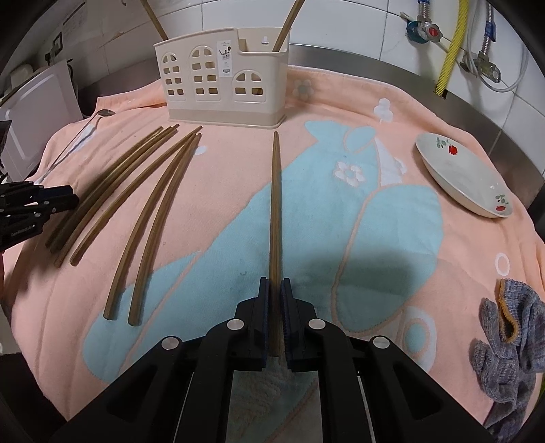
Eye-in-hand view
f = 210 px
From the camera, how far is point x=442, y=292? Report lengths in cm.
12cm

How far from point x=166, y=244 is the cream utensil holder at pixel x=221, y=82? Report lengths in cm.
21cm

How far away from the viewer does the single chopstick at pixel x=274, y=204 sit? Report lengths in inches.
7in

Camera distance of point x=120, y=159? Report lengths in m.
0.22m

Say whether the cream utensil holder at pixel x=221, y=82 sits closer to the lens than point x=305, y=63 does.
yes

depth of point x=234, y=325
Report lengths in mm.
76mm

